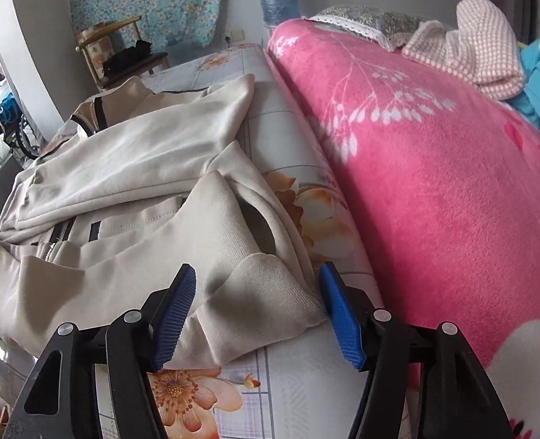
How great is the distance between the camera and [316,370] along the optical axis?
10.7cm

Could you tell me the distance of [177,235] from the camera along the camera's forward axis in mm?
167

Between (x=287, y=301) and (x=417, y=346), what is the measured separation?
0.211 ft

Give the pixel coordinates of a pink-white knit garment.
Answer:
(478,47)

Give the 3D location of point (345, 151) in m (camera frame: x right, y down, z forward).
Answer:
(0.075, -0.066, 0.224)

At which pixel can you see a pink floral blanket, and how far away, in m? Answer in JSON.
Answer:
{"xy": [430, 185], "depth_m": 0.146}

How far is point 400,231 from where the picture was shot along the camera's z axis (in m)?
0.154

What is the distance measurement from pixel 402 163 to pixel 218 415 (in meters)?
0.211

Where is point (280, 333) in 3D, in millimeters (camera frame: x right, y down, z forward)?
(6, 58, 113)

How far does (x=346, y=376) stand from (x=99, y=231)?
0.773ft

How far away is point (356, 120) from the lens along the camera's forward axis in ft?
0.726

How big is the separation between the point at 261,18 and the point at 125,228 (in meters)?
1.835

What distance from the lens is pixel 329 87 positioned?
0.883 feet

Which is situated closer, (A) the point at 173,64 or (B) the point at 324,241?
(B) the point at 324,241

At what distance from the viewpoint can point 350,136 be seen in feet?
0.724

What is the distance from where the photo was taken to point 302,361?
11.2cm

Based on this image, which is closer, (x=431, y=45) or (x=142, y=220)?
(x=142, y=220)

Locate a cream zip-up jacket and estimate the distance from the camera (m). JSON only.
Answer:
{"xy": [126, 169], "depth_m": 0.208}

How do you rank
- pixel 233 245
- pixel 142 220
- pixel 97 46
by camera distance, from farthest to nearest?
pixel 97 46 → pixel 142 220 → pixel 233 245

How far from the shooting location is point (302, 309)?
110 millimetres

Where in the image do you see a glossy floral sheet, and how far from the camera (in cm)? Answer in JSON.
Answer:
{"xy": [292, 384], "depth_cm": 10.4}
